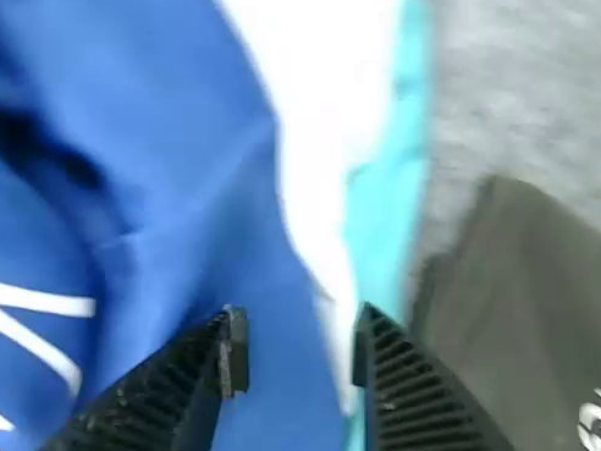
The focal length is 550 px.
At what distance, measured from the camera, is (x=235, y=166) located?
0.13 meters

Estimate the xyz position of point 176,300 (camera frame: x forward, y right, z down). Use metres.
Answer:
(0.121, -0.027, 0.016)

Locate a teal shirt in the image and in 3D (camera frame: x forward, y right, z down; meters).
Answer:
(385, 192), at (0.151, 0.023, -0.009)

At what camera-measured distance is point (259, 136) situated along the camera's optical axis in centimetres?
13.0

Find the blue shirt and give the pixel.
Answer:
[50, 192]

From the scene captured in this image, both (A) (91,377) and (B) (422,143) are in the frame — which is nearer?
(A) (91,377)

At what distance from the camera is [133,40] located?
0.11m

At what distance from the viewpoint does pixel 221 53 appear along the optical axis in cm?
12.4

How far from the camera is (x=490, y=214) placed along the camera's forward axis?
6.65 inches

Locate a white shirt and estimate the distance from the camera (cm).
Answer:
(318, 21), 13.7 cm

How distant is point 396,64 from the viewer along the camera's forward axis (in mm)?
148

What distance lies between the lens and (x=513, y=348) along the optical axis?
0.18 metres

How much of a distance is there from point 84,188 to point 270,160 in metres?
0.04

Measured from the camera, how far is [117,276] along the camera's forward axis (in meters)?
0.12

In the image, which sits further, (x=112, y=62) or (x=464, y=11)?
(x=464, y=11)

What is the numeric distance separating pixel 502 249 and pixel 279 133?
0.08m

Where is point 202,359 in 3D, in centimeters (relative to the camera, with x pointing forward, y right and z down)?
(10.8, -1.9, 2.6)

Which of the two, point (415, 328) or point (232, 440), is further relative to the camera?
point (415, 328)

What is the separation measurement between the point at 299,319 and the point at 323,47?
0.221 ft

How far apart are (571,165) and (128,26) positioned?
0.13 m
